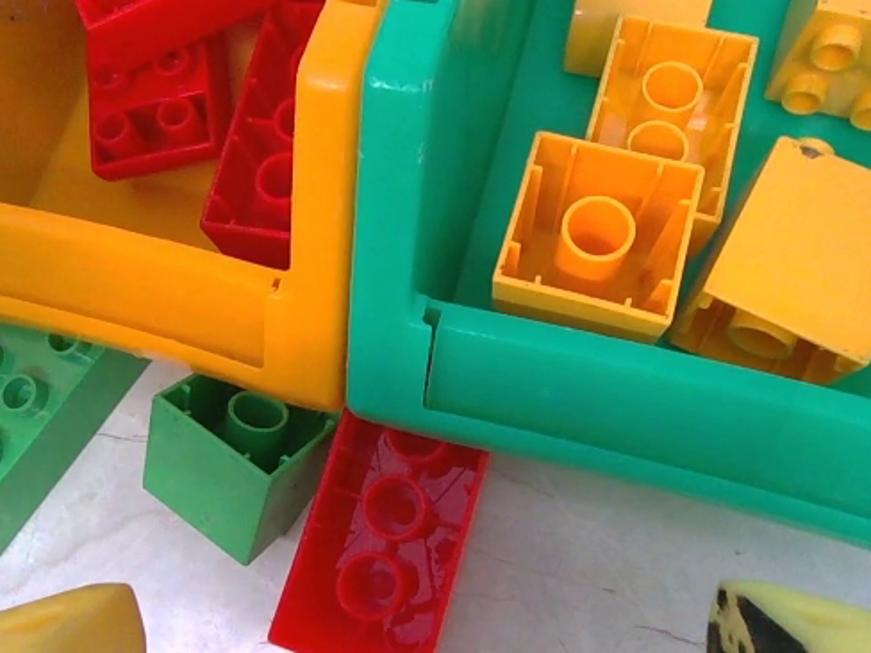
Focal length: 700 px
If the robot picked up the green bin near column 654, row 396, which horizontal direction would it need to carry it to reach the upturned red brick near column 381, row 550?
Left.
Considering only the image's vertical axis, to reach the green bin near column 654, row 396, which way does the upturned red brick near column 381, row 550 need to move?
Up.
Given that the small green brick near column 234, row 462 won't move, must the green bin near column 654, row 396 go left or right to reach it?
Left.
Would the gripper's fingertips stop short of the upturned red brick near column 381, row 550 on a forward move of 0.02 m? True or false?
True.
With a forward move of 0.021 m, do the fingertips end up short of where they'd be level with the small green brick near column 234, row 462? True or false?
True.
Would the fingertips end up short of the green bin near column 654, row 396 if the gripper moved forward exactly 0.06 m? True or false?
False.
